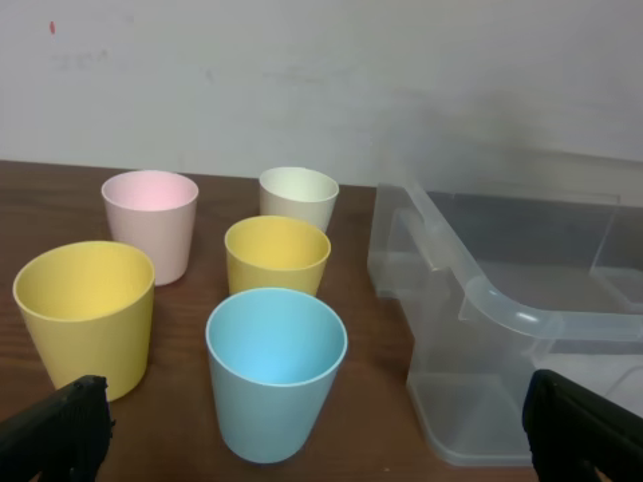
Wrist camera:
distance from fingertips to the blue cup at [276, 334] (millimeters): 184
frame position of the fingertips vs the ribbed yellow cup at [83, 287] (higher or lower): lower
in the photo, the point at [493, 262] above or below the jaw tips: above
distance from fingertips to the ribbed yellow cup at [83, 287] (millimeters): 246
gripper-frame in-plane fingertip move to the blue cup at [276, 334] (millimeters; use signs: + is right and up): -20, -102
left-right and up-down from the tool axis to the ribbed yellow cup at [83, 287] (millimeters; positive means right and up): -150, -83
